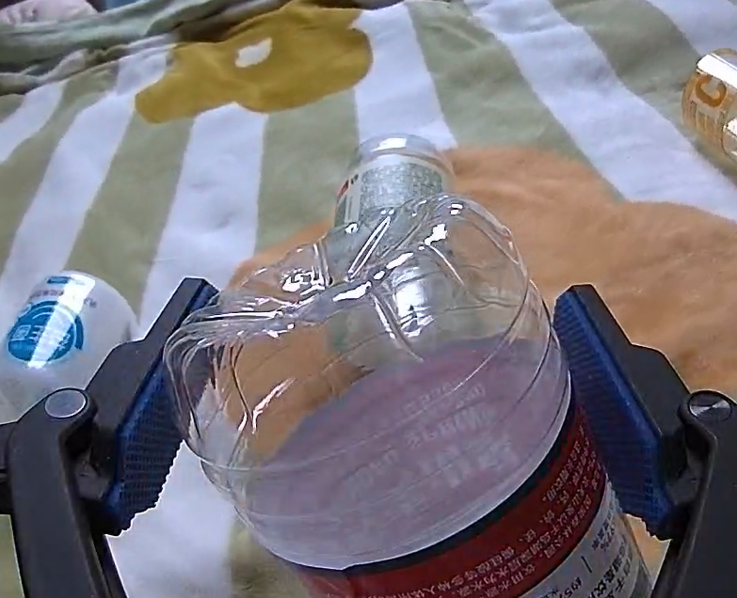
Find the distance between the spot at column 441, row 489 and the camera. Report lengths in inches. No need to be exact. 3in.
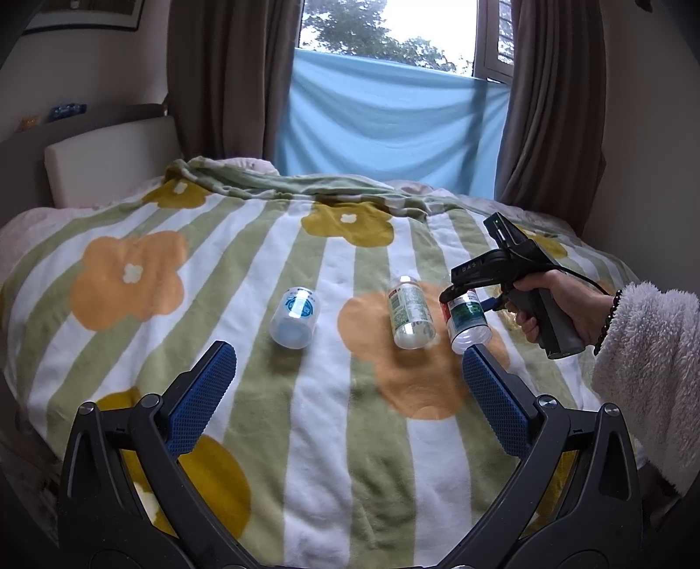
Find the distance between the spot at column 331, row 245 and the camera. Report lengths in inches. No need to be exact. 23in.
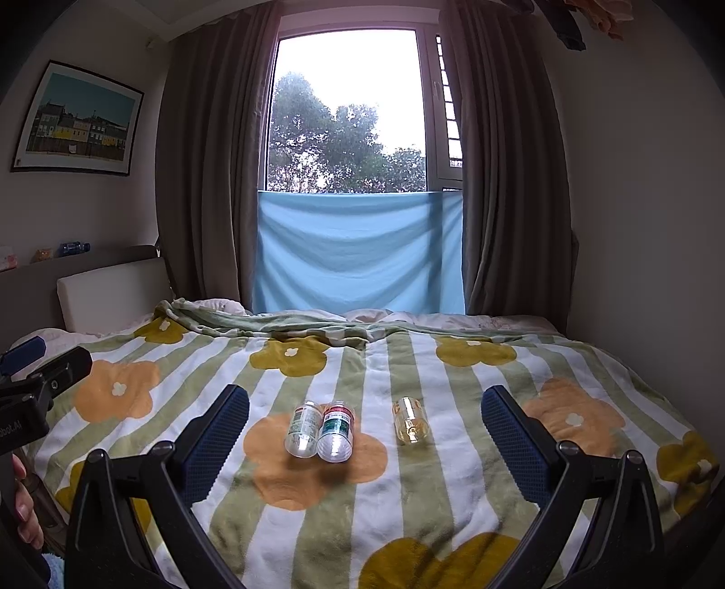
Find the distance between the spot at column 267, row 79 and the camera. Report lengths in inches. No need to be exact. 41in.
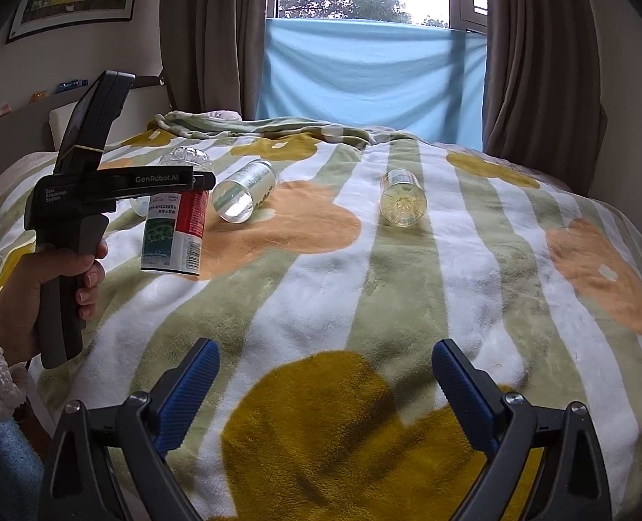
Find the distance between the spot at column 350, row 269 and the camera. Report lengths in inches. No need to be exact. 9in.
